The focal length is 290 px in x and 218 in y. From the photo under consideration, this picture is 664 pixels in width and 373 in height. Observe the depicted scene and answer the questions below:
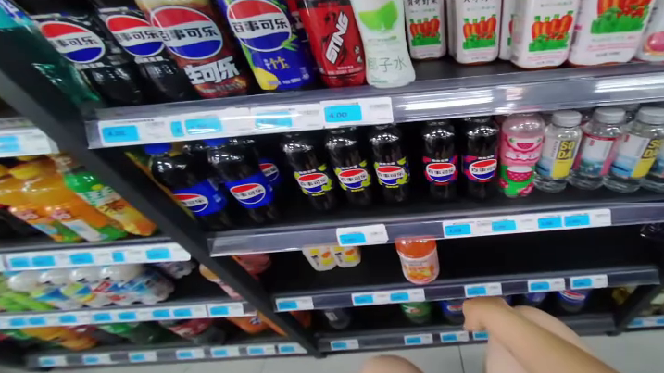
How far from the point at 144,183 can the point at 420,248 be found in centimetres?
47.2

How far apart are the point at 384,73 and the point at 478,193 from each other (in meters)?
0.323

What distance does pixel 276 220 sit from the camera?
1.983 feet

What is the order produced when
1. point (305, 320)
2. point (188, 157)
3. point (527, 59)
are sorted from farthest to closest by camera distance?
point (305, 320) → point (188, 157) → point (527, 59)

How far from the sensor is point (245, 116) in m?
0.355

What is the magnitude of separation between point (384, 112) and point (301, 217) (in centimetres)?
35.0

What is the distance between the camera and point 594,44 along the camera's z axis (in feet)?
0.771

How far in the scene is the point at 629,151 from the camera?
0.356 meters

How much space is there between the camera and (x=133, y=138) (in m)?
0.406

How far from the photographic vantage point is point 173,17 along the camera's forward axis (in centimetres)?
30.1

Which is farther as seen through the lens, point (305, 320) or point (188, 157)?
point (305, 320)

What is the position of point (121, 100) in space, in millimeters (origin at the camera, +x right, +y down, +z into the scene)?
(-249, -143, 415)

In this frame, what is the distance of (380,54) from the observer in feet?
0.959

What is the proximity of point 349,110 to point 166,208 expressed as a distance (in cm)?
37.5

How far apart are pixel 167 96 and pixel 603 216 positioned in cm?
67.4

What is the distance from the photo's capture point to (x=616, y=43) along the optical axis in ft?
0.742

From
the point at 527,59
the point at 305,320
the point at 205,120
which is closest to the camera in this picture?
the point at 527,59

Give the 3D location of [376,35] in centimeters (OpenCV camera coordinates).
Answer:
(4.2, -20.9, 27.7)

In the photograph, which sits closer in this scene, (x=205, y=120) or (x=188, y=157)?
(x=205, y=120)

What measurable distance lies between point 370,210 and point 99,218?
17.68 inches

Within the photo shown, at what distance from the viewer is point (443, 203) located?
522 mm

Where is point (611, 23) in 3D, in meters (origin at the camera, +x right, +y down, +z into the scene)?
(0.289, -0.222, 0.212)
